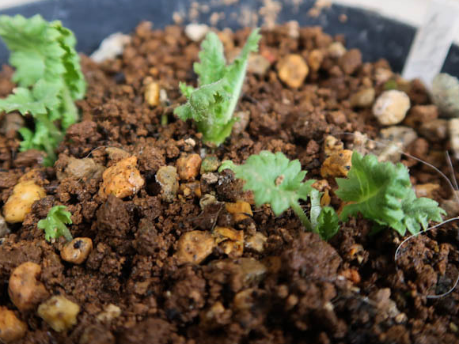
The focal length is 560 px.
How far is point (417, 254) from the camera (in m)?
0.114
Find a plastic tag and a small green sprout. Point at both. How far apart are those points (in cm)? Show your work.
Plastic tag: pixel (433, 39), depth ≈ 14.7 cm
Small green sprout: pixel (41, 79), depth ≈ 13.7 cm
Gap in the image plane ≈ 10.0 cm
Depth gap = 14.7 − 13.7 = 1.0 cm
Distance = √(gap in the image plane² + depth gap²) = √(10.0² + 1.0²) = 10.0 cm
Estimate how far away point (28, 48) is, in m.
0.146
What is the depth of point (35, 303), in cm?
10.9
